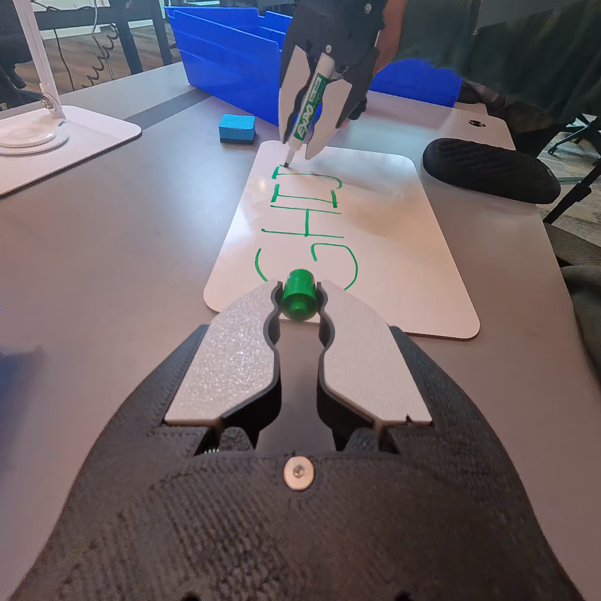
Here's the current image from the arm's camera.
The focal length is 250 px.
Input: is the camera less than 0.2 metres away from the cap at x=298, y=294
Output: Yes.
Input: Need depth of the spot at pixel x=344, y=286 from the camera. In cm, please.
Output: Roughly 22.3 centimetres.
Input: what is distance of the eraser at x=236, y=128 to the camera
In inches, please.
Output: Roughly 14.1 inches.
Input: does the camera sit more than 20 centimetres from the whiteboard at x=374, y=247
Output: Yes.
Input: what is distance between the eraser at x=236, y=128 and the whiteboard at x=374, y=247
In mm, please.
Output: Roughly 272 millimetres.
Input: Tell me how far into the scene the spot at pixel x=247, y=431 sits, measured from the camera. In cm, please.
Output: Roughly 7.1 centimetres.
